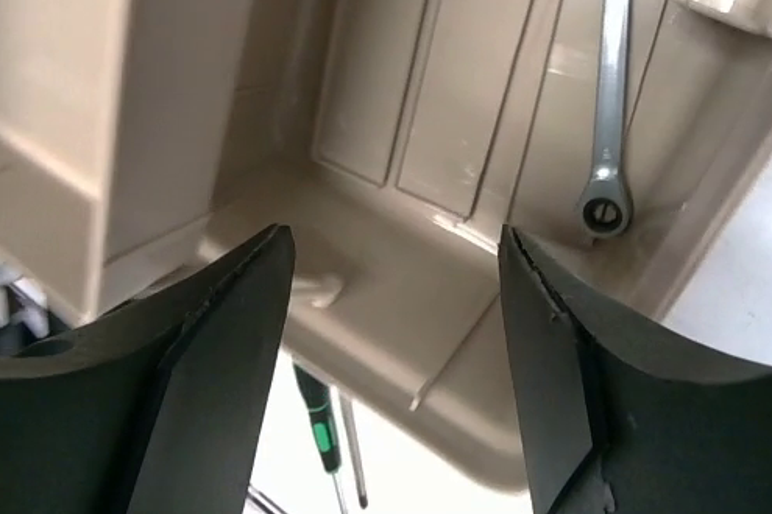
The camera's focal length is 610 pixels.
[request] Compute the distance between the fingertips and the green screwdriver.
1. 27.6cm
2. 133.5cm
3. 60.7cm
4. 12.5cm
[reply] 1
